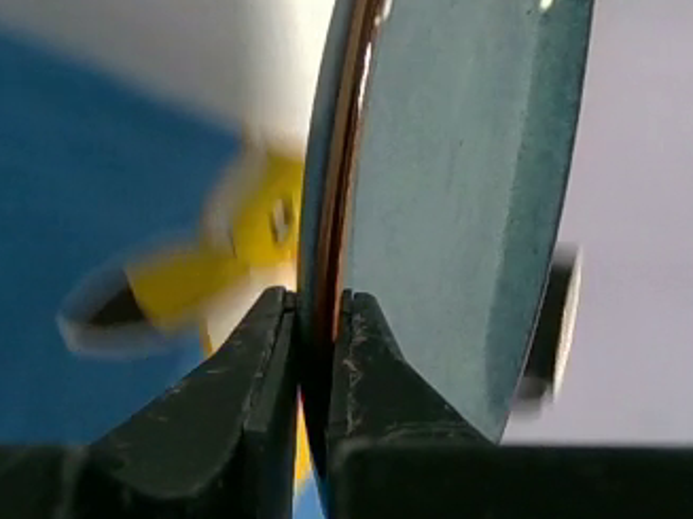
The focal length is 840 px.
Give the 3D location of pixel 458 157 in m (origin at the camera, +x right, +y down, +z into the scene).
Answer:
(0.029, -0.026, 0.210)

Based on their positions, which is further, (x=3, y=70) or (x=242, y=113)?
(x=242, y=113)

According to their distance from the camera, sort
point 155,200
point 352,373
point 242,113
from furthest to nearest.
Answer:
point 242,113
point 155,200
point 352,373

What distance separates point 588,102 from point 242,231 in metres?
0.666

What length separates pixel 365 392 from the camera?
9.6 centimetres

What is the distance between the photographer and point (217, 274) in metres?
0.314

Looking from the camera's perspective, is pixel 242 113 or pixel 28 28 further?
pixel 242 113

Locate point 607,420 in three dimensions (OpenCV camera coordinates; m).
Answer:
(0.275, 0.169, 0.883)

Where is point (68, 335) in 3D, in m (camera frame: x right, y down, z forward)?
(-0.079, 0.022, 0.240)

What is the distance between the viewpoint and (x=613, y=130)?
0.890 metres

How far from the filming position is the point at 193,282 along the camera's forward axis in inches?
11.82

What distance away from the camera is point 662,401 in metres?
0.866

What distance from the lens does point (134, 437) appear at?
0.083 metres

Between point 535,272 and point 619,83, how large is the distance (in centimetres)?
67.9

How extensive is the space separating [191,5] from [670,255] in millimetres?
720

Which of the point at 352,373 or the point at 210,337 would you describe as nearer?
the point at 352,373

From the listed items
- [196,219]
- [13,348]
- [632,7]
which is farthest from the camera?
[632,7]

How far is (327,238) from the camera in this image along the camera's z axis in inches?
4.47

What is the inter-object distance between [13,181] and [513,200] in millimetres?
145

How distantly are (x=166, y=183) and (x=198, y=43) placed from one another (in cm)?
4.9

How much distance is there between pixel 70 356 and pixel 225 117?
0.345 feet

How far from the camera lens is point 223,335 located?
32.8 centimetres

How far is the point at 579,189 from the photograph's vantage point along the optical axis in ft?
2.951
